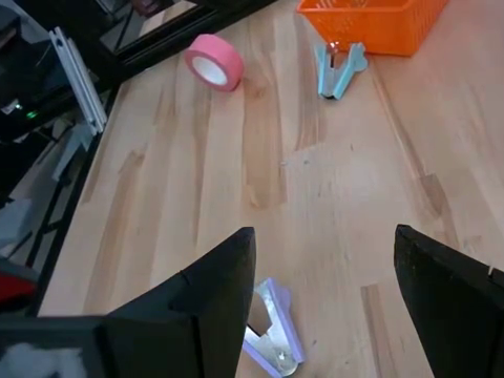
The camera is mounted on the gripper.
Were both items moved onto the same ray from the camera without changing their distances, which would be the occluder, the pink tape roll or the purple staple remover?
The purple staple remover.
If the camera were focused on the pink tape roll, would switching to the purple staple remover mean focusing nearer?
Yes.
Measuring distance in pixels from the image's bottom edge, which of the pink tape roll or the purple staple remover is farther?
The pink tape roll.
